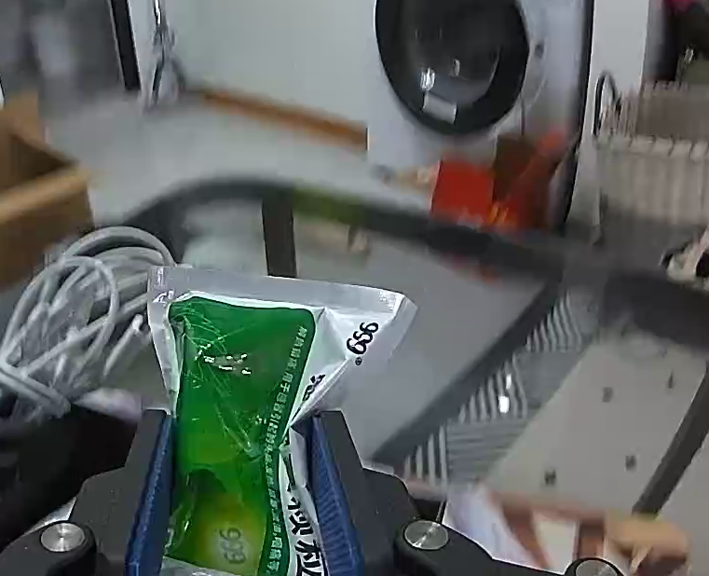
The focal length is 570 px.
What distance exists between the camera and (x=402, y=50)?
53.73 inches

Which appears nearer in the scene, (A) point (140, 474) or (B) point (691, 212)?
(A) point (140, 474)

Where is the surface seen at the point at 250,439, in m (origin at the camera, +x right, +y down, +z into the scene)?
(-0.022, 0.033, 0.120)

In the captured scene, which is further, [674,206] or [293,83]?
[293,83]

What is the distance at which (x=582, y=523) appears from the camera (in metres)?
0.261

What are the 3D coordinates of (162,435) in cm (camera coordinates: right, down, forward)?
(-3.7, 2.9, 10.4)

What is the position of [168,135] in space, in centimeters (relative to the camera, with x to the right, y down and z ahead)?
(-66.0, -55.7, 194.7)

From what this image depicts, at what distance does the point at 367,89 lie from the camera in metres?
1.646

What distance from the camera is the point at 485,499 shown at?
10.95 inches

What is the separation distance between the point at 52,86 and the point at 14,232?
4.163 ft

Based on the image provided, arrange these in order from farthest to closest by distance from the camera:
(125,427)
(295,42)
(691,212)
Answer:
(295,42) > (691,212) > (125,427)

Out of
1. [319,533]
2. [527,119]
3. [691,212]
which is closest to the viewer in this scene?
[319,533]

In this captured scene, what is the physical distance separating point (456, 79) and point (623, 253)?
591 millimetres

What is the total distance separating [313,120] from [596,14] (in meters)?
1.056

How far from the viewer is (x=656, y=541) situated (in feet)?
0.813

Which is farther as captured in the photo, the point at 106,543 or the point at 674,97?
the point at 674,97

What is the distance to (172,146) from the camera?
73.06 inches

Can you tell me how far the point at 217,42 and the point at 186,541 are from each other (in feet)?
7.212

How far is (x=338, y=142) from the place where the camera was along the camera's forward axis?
185.0 cm

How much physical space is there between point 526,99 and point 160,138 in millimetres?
1309

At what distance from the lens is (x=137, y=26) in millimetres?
2075

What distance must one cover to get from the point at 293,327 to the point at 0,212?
1.119 meters

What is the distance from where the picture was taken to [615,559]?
242 mm
